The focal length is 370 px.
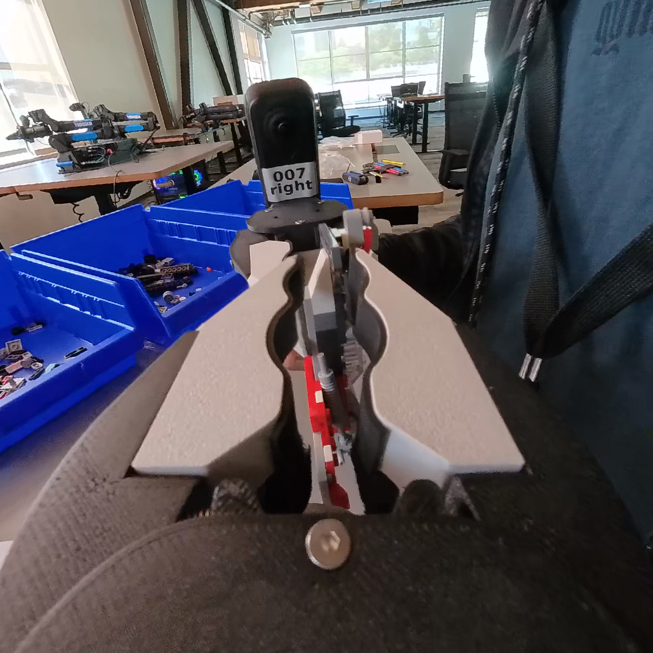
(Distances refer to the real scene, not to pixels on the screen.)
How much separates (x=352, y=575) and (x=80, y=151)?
258.9 centimetres

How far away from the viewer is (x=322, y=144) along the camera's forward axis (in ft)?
5.618

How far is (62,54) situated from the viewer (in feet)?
10.790

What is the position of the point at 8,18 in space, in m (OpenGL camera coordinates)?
(-2.635, 2.551, -2.839)

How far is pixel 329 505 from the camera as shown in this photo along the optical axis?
6.45 inches

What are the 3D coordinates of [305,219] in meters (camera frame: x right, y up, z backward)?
(-0.014, 0.073, -0.242)

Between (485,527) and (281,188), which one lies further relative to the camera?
(281,188)

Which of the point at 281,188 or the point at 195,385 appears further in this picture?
the point at 281,188

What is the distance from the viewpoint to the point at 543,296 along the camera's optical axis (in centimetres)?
17.3

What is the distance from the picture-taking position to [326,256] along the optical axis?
14.8 centimetres

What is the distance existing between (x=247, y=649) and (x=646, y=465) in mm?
136

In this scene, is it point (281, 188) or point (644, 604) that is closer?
point (644, 604)

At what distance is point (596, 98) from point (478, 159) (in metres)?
0.142

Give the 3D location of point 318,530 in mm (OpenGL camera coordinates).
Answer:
(-1, -28, -55)

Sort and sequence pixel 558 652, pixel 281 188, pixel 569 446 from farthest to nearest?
pixel 281 188
pixel 569 446
pixel 558 652

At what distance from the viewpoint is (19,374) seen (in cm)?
43.8

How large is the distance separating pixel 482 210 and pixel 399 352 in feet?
0.694

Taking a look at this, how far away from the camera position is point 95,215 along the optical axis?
3.563 meters

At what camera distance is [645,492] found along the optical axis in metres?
0.124

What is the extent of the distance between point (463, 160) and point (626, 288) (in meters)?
2.573

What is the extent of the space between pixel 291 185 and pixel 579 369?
0.212m

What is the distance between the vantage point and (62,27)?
3.311 meters

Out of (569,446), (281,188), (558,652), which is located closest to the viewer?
(558,652)
